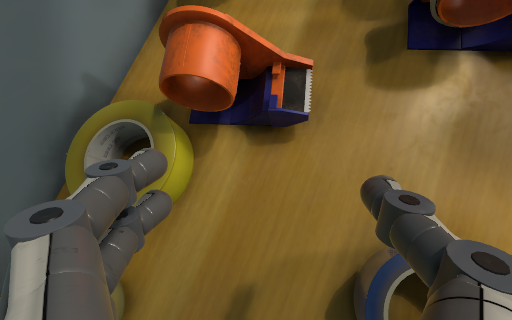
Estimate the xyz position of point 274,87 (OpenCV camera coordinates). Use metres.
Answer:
(0.020, -0.077, 0.268)

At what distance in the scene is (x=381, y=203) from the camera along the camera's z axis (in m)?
0.108

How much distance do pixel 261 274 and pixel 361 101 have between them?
8.60 inches

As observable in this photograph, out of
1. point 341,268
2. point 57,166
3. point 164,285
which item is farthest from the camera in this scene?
point 57,166

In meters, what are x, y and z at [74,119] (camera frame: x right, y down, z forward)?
(-0.226, -0.051, 0.315)

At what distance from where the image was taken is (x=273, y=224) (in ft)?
0.882

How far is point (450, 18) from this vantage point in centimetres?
25.2

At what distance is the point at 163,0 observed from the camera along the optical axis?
379 mm

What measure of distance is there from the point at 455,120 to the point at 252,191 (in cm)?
22.7

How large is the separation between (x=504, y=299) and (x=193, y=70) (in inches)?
8.54

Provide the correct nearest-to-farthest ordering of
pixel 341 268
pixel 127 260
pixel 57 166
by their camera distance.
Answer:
1. pixel 127 260
2. pixel 341 268
3. pixel 57 166

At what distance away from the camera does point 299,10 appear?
33.7 centimetres

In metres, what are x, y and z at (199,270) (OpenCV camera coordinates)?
(-0.060, 0.118, 0.269)

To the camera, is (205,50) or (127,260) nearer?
(127,260)

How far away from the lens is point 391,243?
10.1 centimetres

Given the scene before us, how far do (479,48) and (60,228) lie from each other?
1.274 ft

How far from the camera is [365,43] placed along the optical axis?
307 millimetres

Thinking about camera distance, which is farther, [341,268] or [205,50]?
[341,268]

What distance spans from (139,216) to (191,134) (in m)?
0.215

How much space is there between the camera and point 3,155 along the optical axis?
0.260 m

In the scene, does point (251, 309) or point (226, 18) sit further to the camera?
point (251, 309)

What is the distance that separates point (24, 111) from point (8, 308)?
301 millimetres

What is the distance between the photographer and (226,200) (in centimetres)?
28.5
